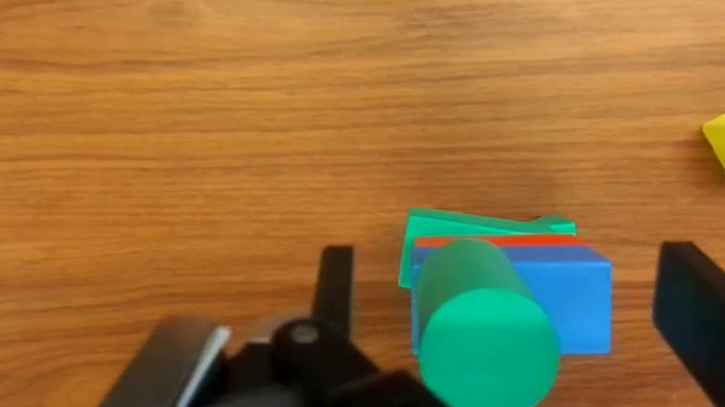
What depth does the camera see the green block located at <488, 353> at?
15.9 cm.

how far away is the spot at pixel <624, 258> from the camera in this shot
32.0 cm.

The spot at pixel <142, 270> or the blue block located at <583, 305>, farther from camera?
The spot at pixel <142, 270>.

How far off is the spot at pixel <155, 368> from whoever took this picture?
11.0 cm.

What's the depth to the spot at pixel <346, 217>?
32.8 cm.

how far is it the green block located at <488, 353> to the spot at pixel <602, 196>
18.2 cm.

